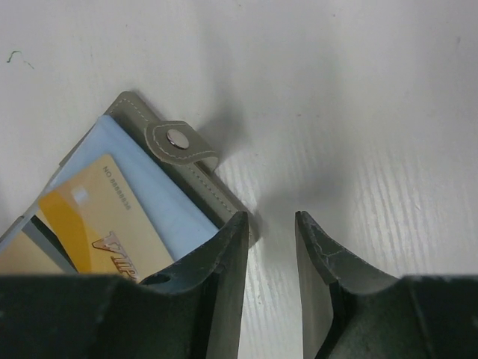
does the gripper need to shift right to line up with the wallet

Nope

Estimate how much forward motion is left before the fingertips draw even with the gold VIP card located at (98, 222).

0.3 in

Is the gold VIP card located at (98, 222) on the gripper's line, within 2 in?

Nope

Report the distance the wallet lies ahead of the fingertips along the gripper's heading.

0.3 in

